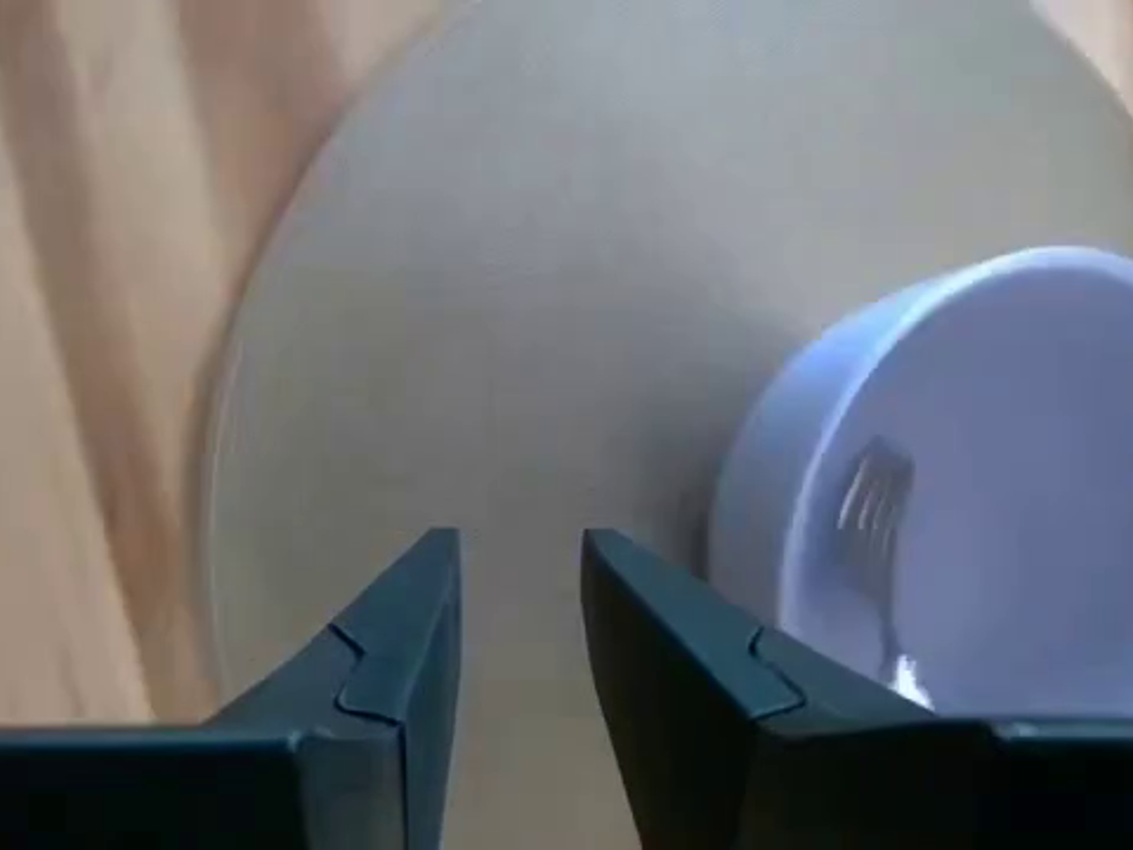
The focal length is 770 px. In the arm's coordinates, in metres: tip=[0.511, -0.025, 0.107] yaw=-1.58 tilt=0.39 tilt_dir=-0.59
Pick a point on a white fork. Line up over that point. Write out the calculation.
White fork: at (867, 506)
Going straight down, the gripper lands at: (409, 483)
Error right in the picture ~ 0.149 m
Error up in the picture ~ -0.011 m
Picture right, in the arm's axes = (cos(yaw), sin(yaw)) = (cos(-1.58), sin(-1.58)) = (-0.009, -1.000)
Picture up, in the arm's axes = (-sin(yaw), cos(yaw)) = (1.000, -0.009)
Move = error right * picture right + error up * picture up = 0.149 * (-0.009, -1.000) + (-0.011) * (1.000, -0.009) = (-0.012, -0.149) m
New position = tip + move = (0.511, -0.025) + (-0.012, -0.149) = (0.499, -0.174) m
Length of the move = sqrt((-0.012)**2 + (-0.149)**2) = 0.149 m
Lined up before the move (within 0.02 m)? 0.149 >= 0.02, so no
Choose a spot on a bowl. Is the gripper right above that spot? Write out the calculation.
Bowl: at (976, 449)
Going straight down, the gripper lands at: (409, 483)
Error right in the picture ~ 0.174 m
Error up in the picture ~ 0.009 m
Picture right, in the arm's axes = (cos(yaw), sin(yaw)) = (cos(-1.58), sin(-1.58)) = (-0.009, -1.000)
Picture up, in the arm's axes = (-sin(yaw), cos(yaw)) = (1.000, -0.009)
Move = error right * picture right + error up * picture up = 0.174 * (-0.009, -1.000) + 0.009 * (1.000, -0.009) = (0.007, -0.174) m
New position = tip + move = (0.511, -0.025) + (0.007, -0.174) = (0.518, -0.199) m
Length of the move = sqrt(0.007**2 + (-0.174)**2) = 0.174 m
Lined up (within 0.02 m)? 0.174 >= 0.02, so no
